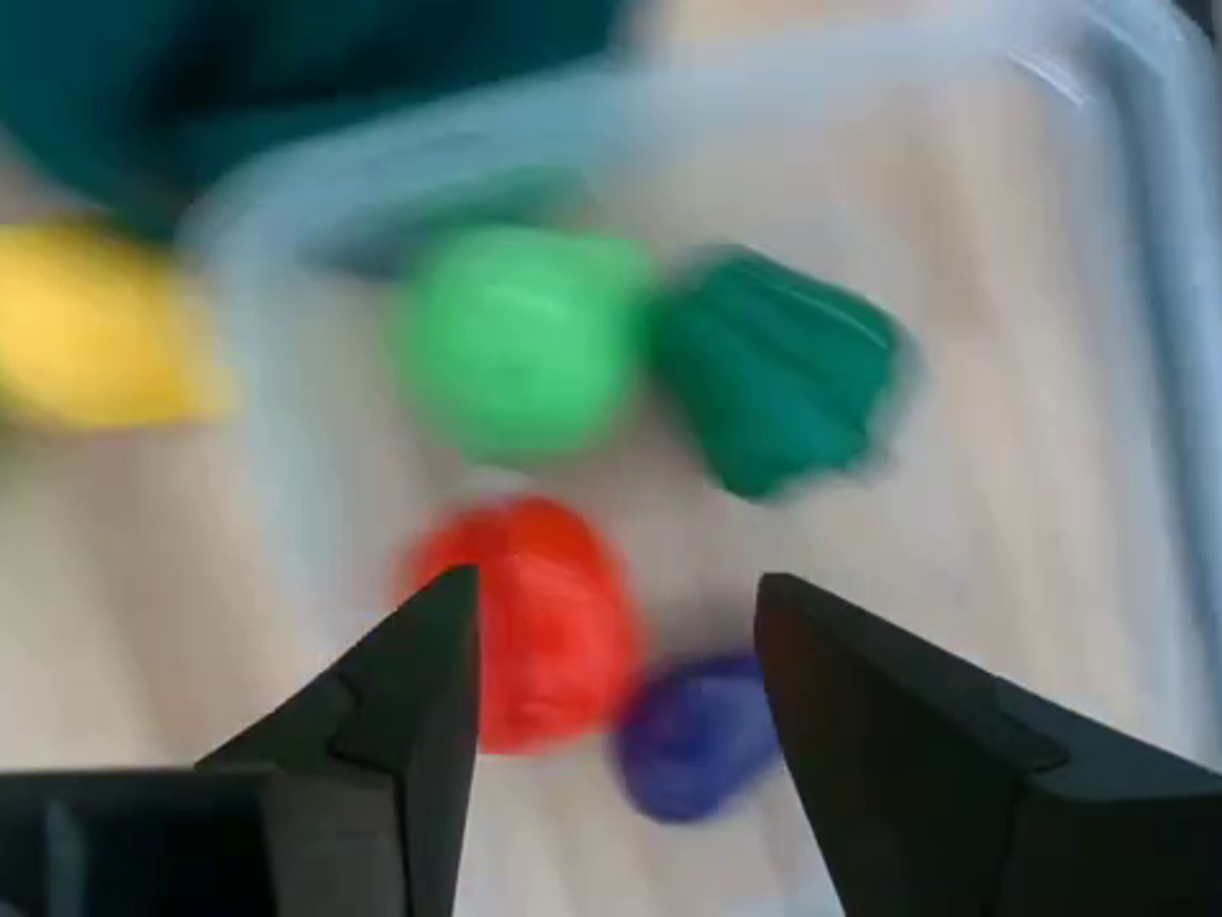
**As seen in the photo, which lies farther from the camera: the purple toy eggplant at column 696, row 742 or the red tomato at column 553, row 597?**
the purple toy eggplant

